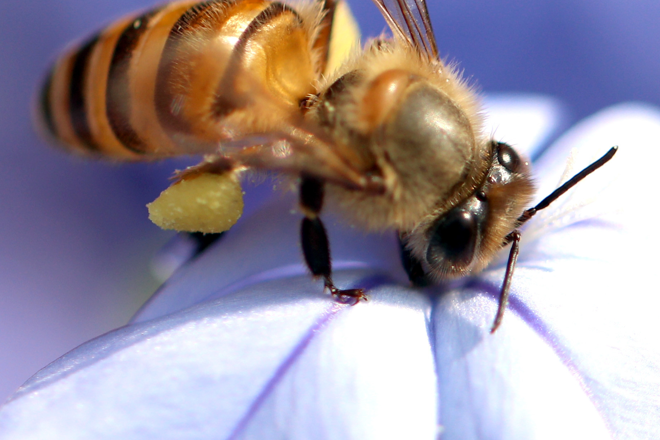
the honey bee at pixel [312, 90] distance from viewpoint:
6 centimeters
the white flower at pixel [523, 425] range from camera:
5 centimeters
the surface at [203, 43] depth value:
6 centimeters
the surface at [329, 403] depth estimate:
5 centimeters
